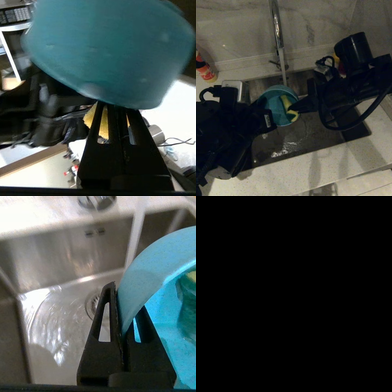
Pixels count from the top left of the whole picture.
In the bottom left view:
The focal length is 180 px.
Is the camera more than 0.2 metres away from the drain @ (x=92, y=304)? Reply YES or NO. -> YES.
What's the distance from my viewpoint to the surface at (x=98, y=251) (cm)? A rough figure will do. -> 48 centimetres.
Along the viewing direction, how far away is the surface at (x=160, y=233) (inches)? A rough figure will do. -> 20 inches.
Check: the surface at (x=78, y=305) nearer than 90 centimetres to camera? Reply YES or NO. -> YES.
